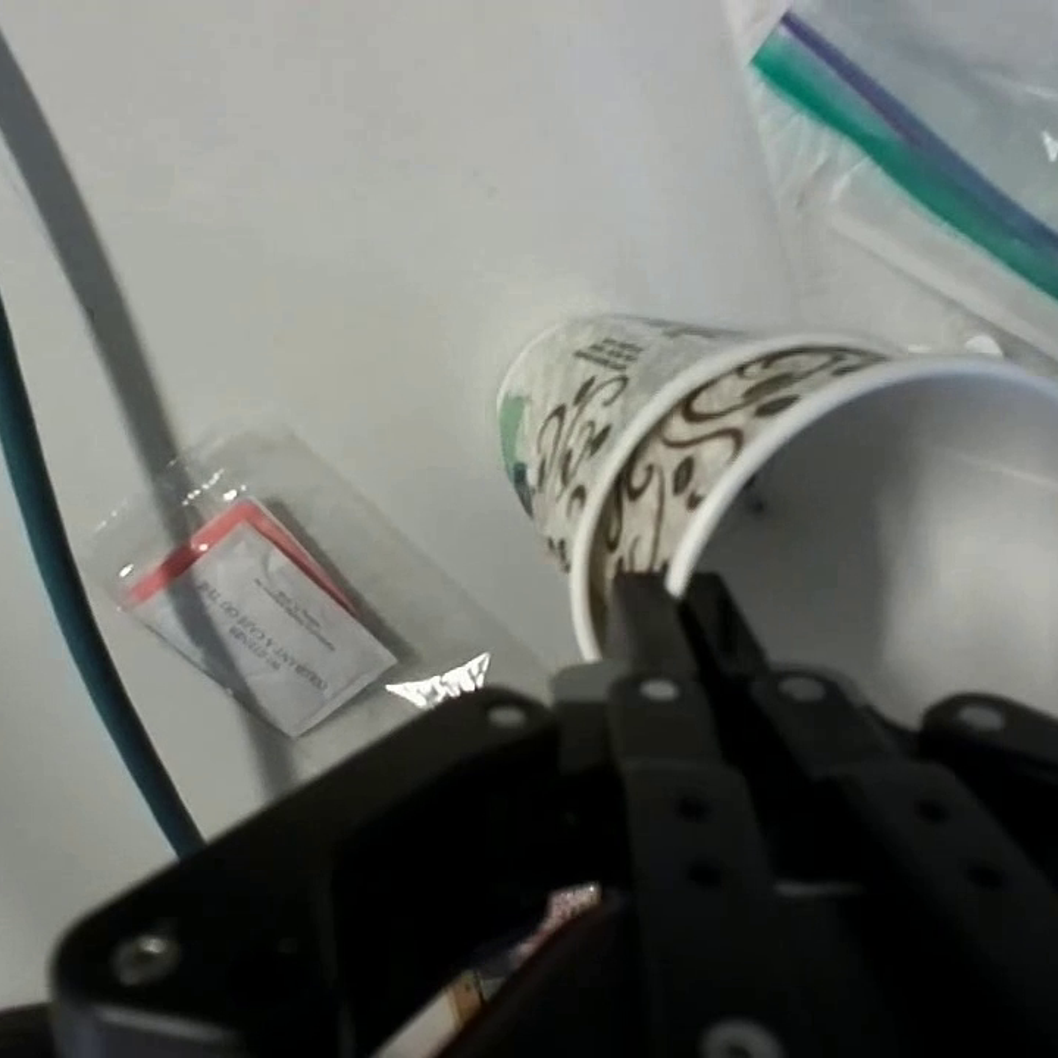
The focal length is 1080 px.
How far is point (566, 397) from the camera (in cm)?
24.7
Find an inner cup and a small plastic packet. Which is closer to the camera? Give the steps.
Inner cup: pixel (922, 531), depth ≈ 21.3 cm
Small plastic packet: pixel (249, 556), depth ≈ 30.0 cm
Depths: 21.3 < 30.0
Closer to the camera: inner cup
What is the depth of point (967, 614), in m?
0.205
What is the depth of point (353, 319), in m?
0.286
